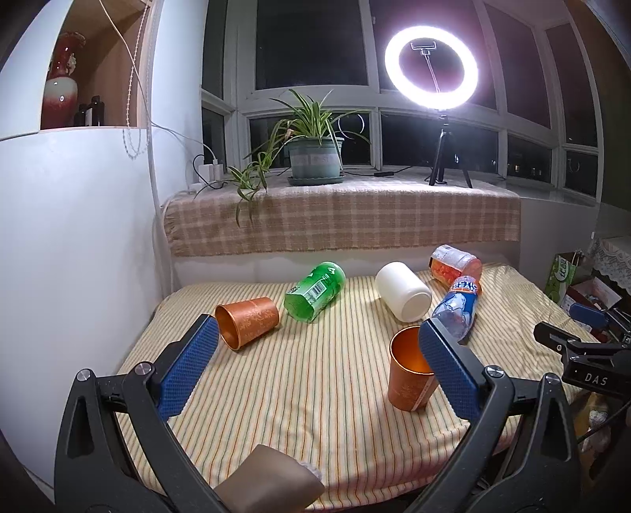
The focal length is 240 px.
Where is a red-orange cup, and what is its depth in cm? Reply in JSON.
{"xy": [413, 382], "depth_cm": 19.5}
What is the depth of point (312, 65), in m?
0.99
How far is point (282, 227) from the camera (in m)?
0.51
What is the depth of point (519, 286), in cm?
40.6
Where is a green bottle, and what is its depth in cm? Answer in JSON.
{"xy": [314, 291], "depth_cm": 39.4}
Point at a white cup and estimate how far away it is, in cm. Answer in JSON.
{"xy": [404, 293], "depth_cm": 35.4}
